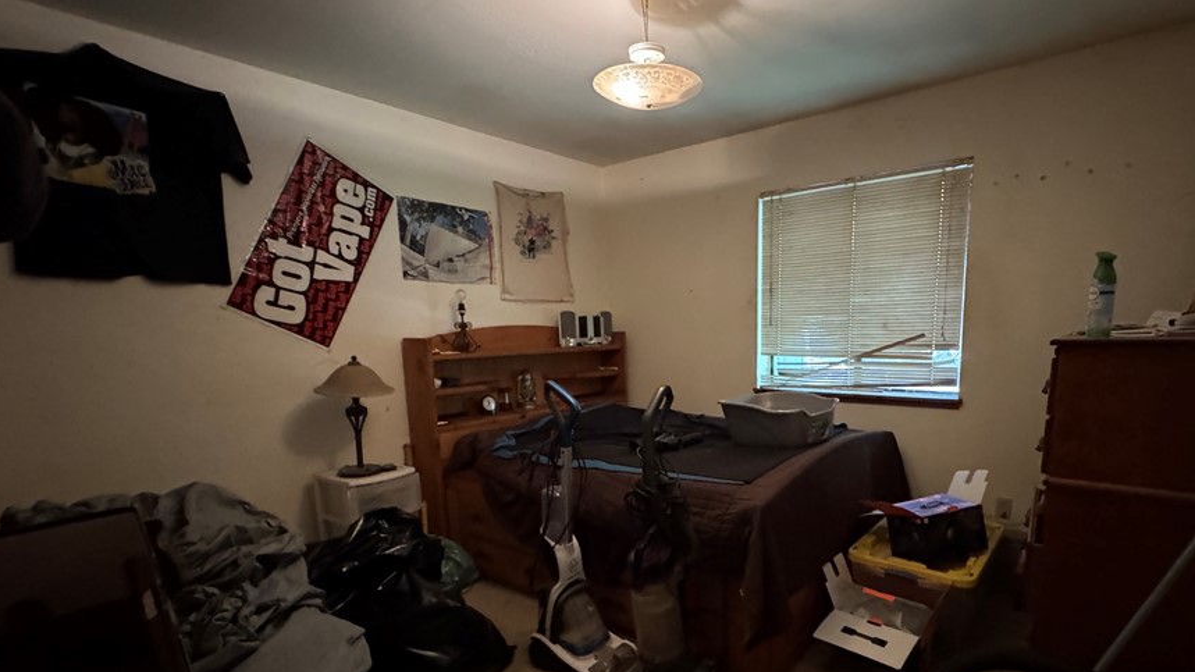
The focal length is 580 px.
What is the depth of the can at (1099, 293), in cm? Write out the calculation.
Opposite edges: (1107, 251), (1097, 336)
True size ≈ 24.0 cm
Apparent size = √((1107 - 1097)² + (336 - 251)²) = 86 px
Depth = focal length · true size / apparent size = 580 · 24.0 / 86 = 161.9 cm
